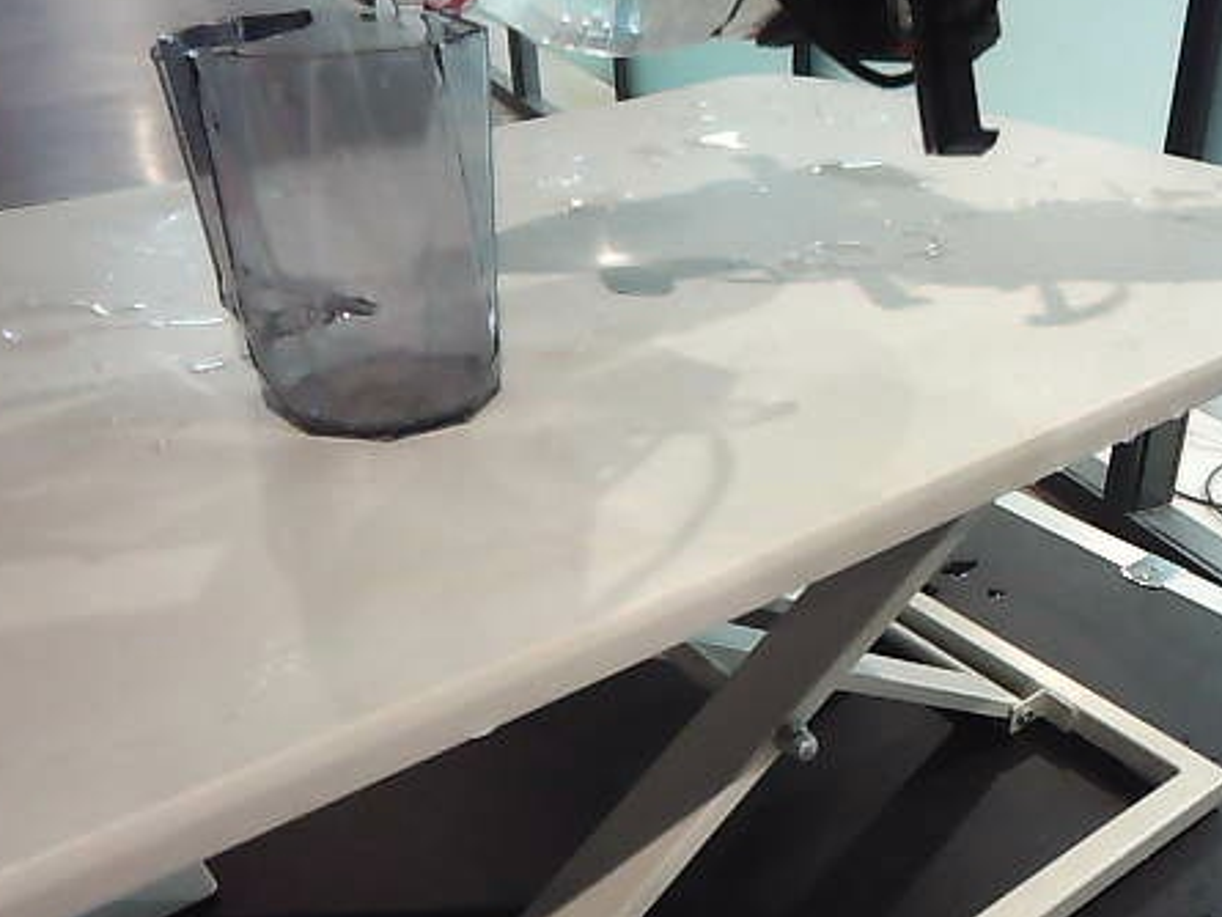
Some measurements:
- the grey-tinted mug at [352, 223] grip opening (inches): 3
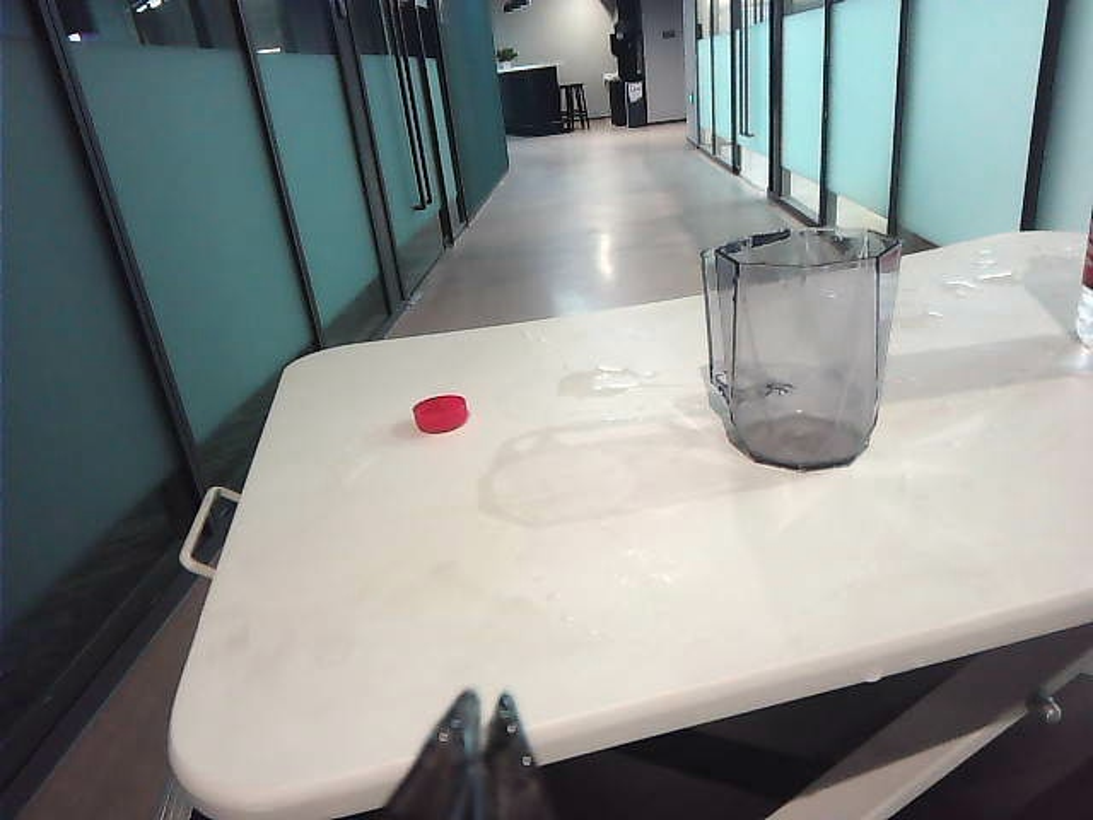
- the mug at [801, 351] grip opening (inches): 3
